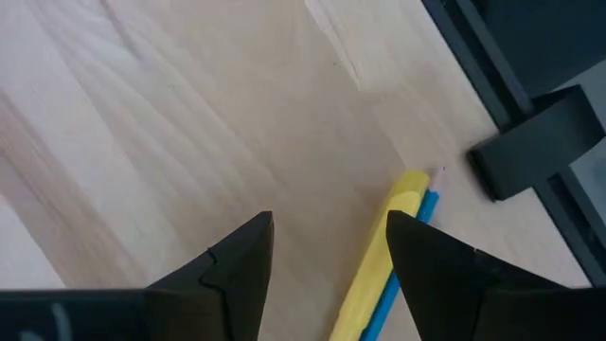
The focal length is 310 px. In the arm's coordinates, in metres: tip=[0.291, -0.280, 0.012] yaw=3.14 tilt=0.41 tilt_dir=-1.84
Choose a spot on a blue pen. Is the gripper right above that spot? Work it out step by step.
Blue pen: pixel (430, 200)
Spot straight below the gripper: (323, 219)
Offset right in the image ≈ 0.046 m
Offset up in the image ≈ 0.008 m
Image right, in the arm's axes = (cos(yaw), sin(yaw)) = (cos(3.14), sin(3.14)) = (-1.000, 0.002)
Image up, in the arm's axes = (-sin(yaw), cos(yaw)) = (-0.002, -1.000)
Move = offset right × image right + offset up × image up = 0.046 × (-1.000, 0.002) + 0.008 × (-0.002, -1.000) = (-0.046, -0.008) m
New position = tip + move = (0.291, -0.280) + (-0.046, -0.008) = (0.245, -0.288) m
Distance to move = √((-0.046)² + (-0.008)²) = 0.047 m
Lined up (within 0.02 m)? 0.047 ≥ 0.02, so no
